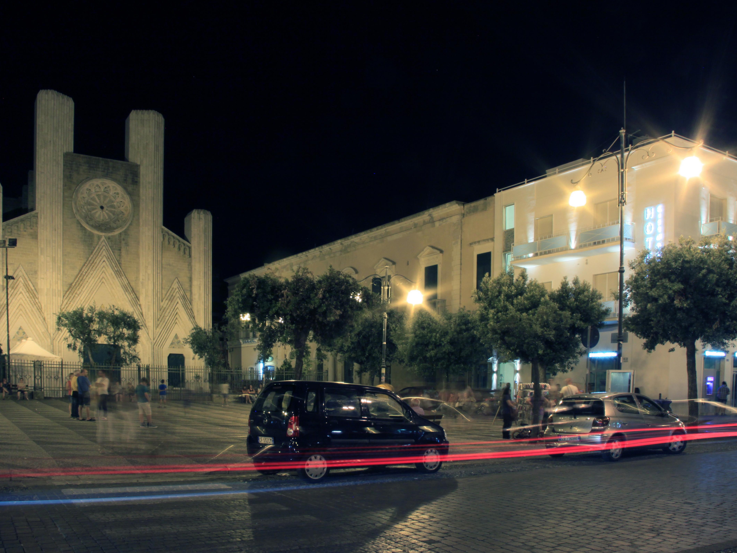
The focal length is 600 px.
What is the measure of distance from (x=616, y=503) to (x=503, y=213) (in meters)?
28.5

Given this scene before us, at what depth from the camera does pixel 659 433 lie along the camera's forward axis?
1360cm

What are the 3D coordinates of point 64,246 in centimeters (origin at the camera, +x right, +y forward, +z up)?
(-2332, 4600, 227)

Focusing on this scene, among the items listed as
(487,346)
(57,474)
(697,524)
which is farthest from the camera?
(487,346)

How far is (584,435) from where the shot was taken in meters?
12.8

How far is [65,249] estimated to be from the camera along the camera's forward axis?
4600cm

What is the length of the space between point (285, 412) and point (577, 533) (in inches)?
197

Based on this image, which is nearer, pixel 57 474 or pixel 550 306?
pixel 57 474

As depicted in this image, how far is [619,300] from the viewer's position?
19.7 meters

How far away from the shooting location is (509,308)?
2531cm

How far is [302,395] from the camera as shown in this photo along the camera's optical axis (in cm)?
992

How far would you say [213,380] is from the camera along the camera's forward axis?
119ft

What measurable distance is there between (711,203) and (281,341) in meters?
20.3

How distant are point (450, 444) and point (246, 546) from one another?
9.41 meters

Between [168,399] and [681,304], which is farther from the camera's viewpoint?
[168,399]

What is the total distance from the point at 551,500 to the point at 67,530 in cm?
598

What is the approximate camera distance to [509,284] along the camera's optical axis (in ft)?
87.3

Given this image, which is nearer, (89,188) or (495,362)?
(495,362)

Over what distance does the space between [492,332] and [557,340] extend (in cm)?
253

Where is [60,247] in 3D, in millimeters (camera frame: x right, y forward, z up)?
(-23364, 45406, 2164)

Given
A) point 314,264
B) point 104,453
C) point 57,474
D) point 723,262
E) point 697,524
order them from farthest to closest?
point 314,264 > point 723,262 > point 104,453 > point 57,474 > point 697,524

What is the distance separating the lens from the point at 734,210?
27785 mm

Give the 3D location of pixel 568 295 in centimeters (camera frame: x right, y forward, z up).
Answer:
(844, 2550, -79)
